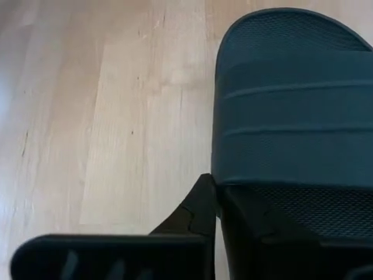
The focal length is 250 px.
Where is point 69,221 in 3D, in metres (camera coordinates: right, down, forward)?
(-0.083, 0.058, 0.177)

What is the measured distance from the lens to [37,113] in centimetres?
22.3

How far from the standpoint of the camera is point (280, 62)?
13.1cm

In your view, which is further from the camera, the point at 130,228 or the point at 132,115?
the point at 132,115

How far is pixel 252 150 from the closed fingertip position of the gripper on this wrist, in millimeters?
24

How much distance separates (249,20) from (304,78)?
4.9 centimetres

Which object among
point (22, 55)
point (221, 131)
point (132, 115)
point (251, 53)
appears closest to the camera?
point (221, 131)

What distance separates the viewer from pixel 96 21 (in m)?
0.247

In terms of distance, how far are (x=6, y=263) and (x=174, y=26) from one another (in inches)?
8.84

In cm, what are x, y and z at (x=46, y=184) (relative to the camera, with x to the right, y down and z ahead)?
(-10.8, 3.5, 19.3)

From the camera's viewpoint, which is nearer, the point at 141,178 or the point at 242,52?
the point at 242,52

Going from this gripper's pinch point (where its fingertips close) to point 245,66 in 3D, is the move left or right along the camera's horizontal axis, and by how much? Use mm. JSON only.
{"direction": "right", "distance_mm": 21}

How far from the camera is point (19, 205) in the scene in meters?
0.193

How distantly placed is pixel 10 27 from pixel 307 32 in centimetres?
30.9

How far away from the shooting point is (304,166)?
105 millimetres

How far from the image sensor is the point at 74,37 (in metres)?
0.247

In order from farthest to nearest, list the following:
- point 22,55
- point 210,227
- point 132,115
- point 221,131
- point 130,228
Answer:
point 22,55 → point 132,115 → point 130,228 → point 221,131 → point 210,227

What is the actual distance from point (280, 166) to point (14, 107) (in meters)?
0.241

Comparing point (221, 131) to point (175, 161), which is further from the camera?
point (175, 161)

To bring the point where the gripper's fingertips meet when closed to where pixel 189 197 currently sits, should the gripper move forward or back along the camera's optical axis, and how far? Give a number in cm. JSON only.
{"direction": "back", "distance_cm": 2.8}

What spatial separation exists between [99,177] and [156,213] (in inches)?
2.09

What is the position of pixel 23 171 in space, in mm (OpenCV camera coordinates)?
(-133, 26, 204)

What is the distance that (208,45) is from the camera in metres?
0.201

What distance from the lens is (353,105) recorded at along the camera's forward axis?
0.113 m

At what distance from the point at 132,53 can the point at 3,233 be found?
0.571 feet

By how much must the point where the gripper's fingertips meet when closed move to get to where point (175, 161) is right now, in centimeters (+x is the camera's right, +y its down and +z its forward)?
(-1.8, -0.5, 6.3)

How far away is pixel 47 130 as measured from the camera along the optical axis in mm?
213
